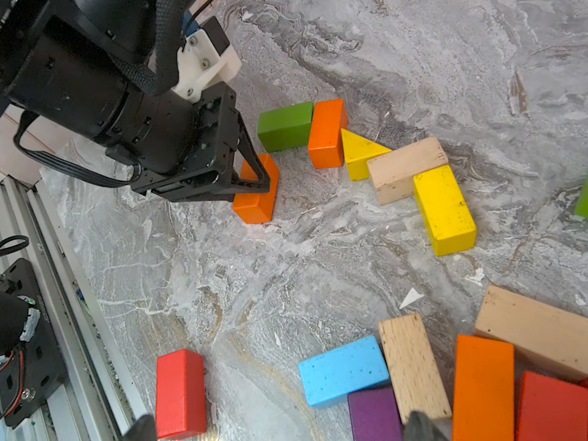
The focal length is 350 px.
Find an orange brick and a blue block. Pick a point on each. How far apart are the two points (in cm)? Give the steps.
Orange brick: at (328, 120), depth ≈ 34.2 cm
Blue block: at (350, 368), depth ≈ 23.4 cm
Offset in the image plane ≈ 18.9 cm
Depth offset = 34.2 - 23.4 = 10.8 cm
Distance = sqrt(offset in the image plane^2 + depth offset^2) = sqrt(18.9^2 + 10.8^2) = 21.8 cm
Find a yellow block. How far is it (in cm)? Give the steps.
Position in the image: (450, 223)
Opposite edges: (430, 170), (459, 251)
Size in pixels = sqrt((459 - 430)^2 + (251 - 170)^2) = 86 px
Actual size ≈ 6.3 cm
Distance = focal length * actual size / size in pixels = 350 * 6.3 / 86 = 25.6 cm
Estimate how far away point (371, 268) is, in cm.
29.1
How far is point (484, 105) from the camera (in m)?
0.322
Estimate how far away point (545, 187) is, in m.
0.269
